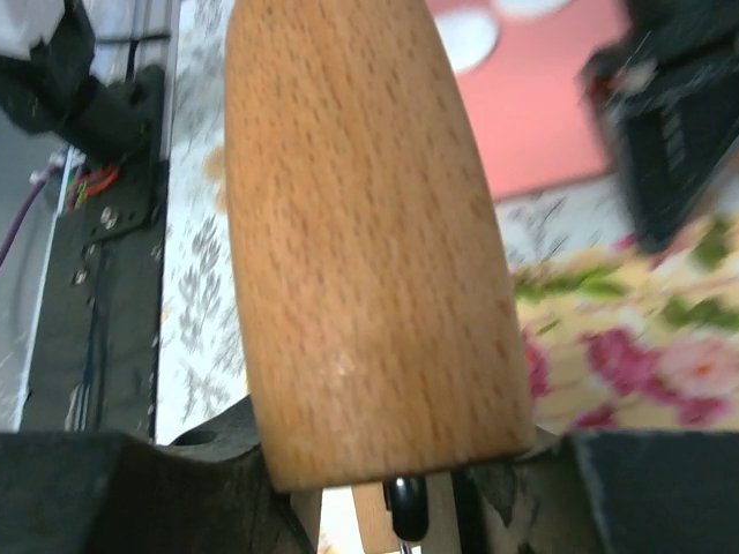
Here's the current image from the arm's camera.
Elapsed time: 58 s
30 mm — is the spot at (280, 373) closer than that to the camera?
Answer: no
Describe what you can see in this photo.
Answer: A smooth, rounded wooden object fills the middle of the view, close to the camera, with dark gripper parts at the bottom edge. Behind it are a white surface with a grey leaf pattern, a yellowish cloth with pink flowers, and a pink item with white spots. Black mechanical parts and some wires are visible at the left, and another dark mechanical part is at the upper right.
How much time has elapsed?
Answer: The elapsed time is 58 seconds.
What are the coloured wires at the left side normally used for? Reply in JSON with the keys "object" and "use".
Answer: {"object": "coloured wires", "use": "carrying electrical power or signals"}
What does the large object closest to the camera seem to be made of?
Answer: It seems to be made of light brown wood with a visible grain.
